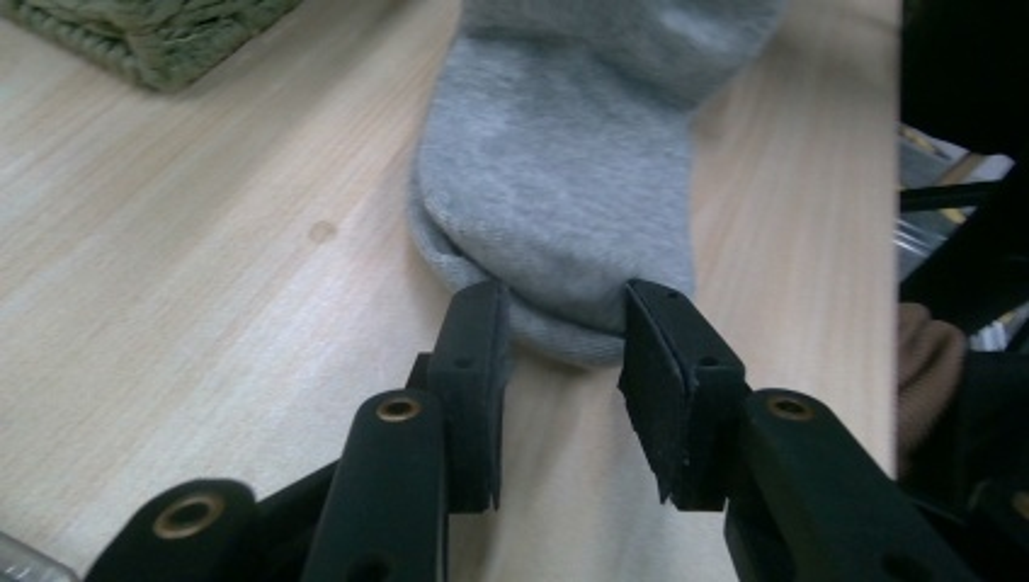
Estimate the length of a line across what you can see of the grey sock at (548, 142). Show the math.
Physical size ~ 6.8 cm
Endpoints: (433, 107), (688, 185)
Apparent size = sqrt((688 - 433)**2 + (185 - 107)**2) = 267 px
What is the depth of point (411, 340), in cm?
11.4
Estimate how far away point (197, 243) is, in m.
0.113
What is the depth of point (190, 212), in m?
0.115
